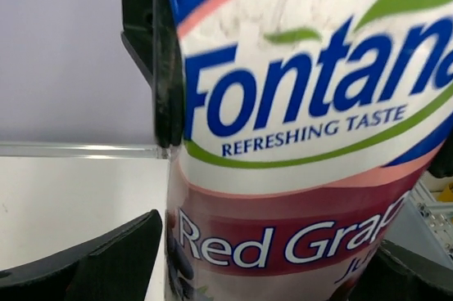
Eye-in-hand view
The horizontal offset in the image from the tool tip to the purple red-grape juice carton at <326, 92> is 0.017 meters to the right.
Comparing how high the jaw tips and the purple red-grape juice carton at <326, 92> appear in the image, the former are lower.
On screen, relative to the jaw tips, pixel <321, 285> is lower.
